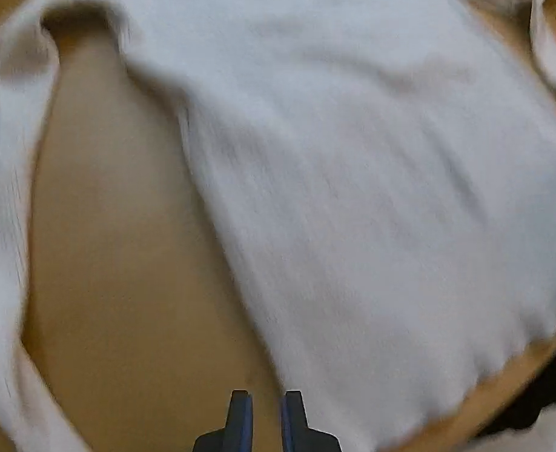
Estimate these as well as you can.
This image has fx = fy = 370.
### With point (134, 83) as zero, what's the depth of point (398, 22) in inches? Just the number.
2.8

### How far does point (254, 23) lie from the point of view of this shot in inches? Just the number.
10.0

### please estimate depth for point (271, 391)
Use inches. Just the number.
6.0

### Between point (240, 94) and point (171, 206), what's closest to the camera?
point (171, 206)

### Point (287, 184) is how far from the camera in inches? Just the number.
7.6

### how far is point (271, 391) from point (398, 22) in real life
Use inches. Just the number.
12.3

